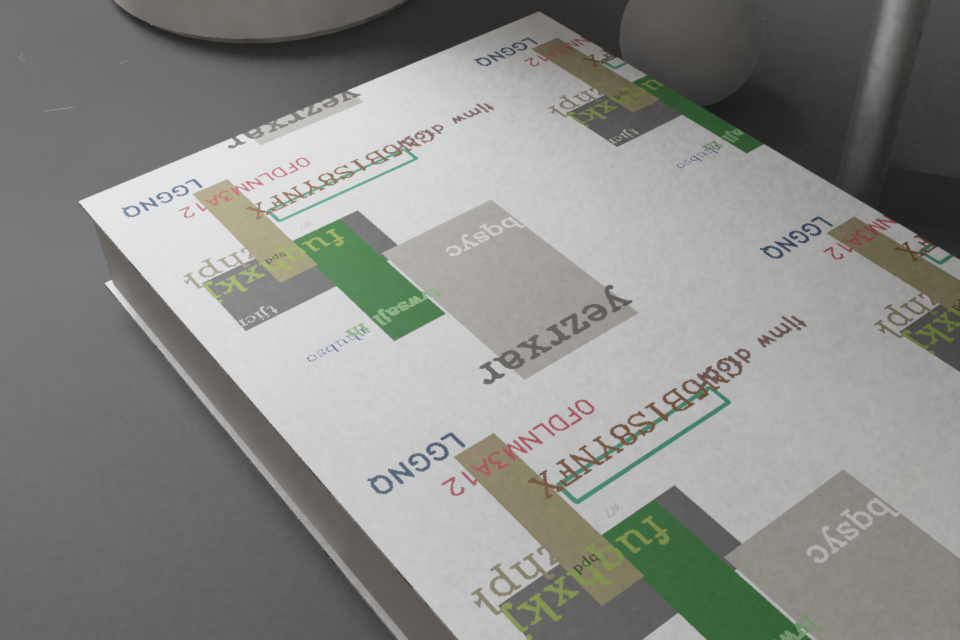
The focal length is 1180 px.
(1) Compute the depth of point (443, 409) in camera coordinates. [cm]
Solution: 23.8
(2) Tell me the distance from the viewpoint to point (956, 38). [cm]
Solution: 36.0
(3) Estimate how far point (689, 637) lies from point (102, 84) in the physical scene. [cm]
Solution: 27.7
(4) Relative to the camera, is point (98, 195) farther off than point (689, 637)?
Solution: yes
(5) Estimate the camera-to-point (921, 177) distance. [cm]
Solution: 31.2
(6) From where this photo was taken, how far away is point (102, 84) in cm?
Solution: 38.4
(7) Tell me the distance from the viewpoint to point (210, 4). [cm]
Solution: 38.9
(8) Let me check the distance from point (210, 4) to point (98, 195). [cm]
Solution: 12.0
